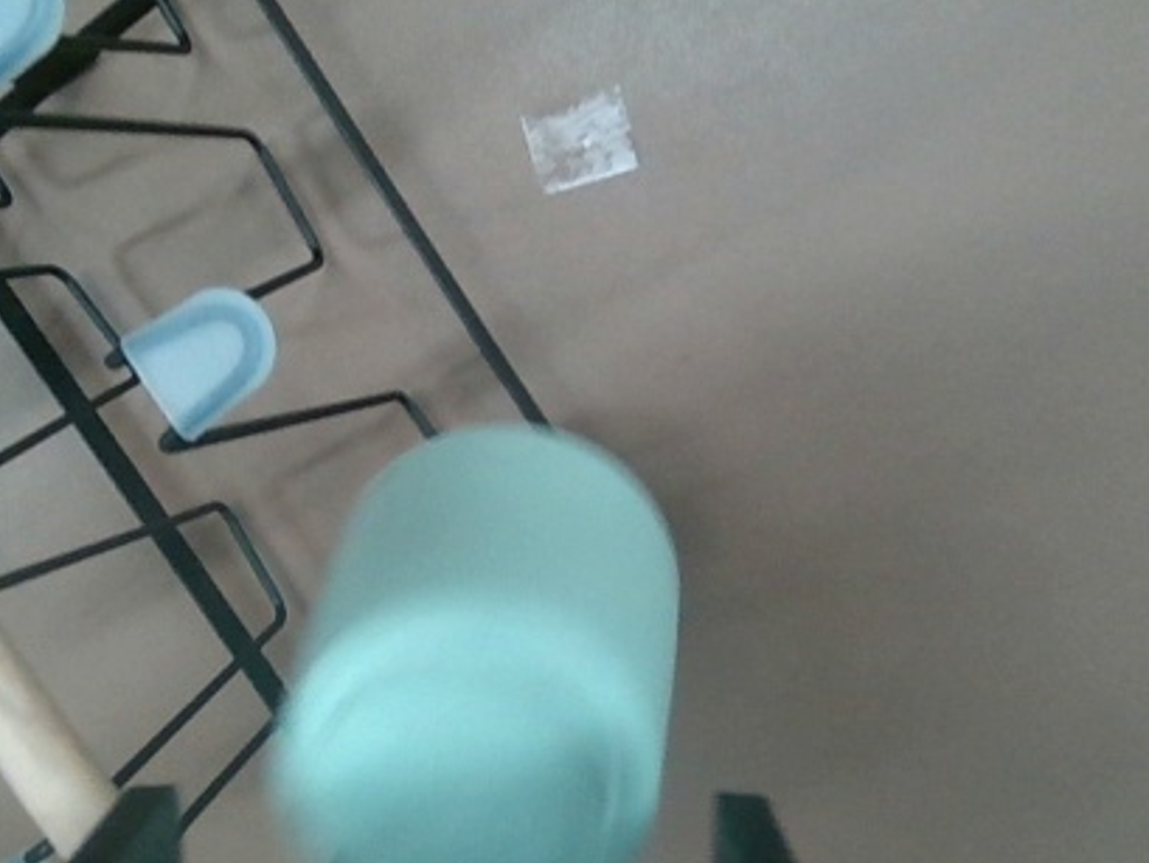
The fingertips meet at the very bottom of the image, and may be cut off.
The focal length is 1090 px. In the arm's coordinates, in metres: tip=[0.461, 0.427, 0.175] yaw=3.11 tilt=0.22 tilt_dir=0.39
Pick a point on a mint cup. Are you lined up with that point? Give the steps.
Mint cup: at (487, 681)
Where the gripper would land: (494, 747)
Error right in the image ≈ -0.001 m
Error up in the image ≈ 0.011 m
Image right, in the arm's axes = (cos(yaw), sin(yaw)) = (cos(3.11), sin(3.11)) = (-1.000, 0.032)
Image up, in the arm's axes = (-sin(yaw), cos(yaw)) = (-0.032, -1.000)
Move = error right × image right + error up × image up = -0.001 × (-1.000, 0.032) + 0.011 × (-0.032, -1.000) = (0.001, -0.011) m
Target = tip + move = (0.461, 0.427) + (0.001, -0.011) = (0.462, 0.416) m
Length of the move = √(0.001² + (-0.011)²) = 0.011 m
Lined up (within 0.02 m)? 0.011 < 0.02, so yes
